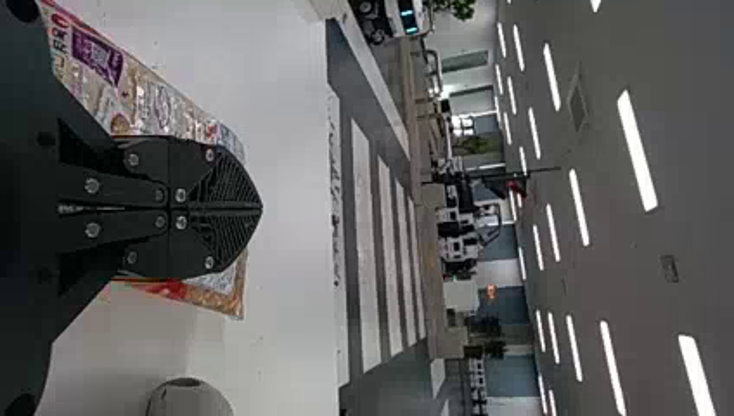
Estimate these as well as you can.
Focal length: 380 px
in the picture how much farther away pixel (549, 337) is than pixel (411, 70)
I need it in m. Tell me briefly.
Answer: Looks like 3.01 meters.
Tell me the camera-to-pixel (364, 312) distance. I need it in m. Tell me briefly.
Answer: 3.20 meters or so.
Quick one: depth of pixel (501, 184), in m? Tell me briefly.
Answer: Approximately 6.49 meters.
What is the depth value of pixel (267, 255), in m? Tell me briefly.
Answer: That's 0.44 meters.
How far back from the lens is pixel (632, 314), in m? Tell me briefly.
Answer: The depth is 4.42 meters.
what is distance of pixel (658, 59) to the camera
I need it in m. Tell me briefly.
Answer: Approximately 3.24 meters.
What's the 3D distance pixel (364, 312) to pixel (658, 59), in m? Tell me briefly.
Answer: Around 3.36 meters, point to point.
